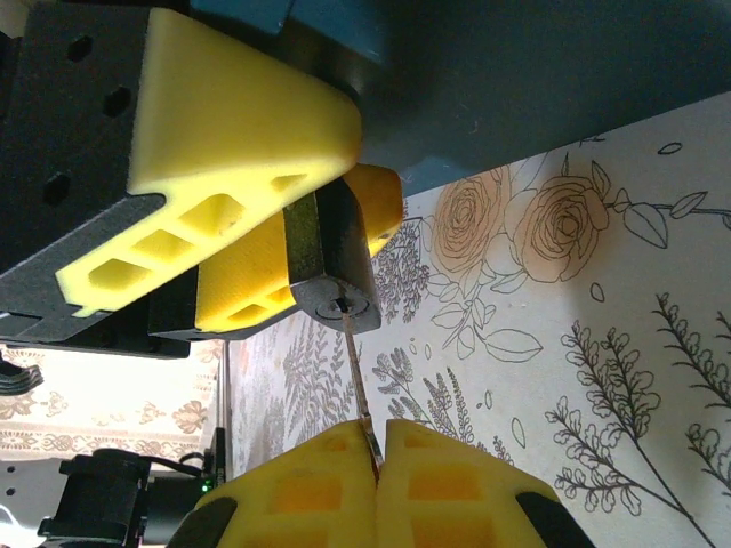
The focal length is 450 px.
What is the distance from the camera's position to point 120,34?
7.5 centimetres

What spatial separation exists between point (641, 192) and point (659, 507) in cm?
5.6

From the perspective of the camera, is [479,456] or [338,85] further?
[338,85]

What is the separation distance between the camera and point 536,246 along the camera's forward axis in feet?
0.363

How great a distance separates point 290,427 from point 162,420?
1.935 feet

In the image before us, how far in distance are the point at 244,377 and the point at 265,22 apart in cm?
44.5

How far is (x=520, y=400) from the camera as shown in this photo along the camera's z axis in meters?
0.104

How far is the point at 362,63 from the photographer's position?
0.289 feet

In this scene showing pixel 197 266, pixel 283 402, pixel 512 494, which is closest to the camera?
pixel 512 494

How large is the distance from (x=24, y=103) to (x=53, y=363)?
0.752m

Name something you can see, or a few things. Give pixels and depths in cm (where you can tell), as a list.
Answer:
- padlock [331, 257]: 8.2 cm
- table [594, 344]: 8.9 cm
- key [355, 377]

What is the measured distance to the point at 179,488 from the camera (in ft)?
1.461

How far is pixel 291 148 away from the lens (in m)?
0.077

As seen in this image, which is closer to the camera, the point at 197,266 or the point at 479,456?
the point at 479,456

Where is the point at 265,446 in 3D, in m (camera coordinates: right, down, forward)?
(-0.076, 0.127, 0.326)

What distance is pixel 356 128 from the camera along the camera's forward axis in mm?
86

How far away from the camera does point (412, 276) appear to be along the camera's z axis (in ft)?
0.552

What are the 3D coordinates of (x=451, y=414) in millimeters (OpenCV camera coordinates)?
(24, 41, 128)
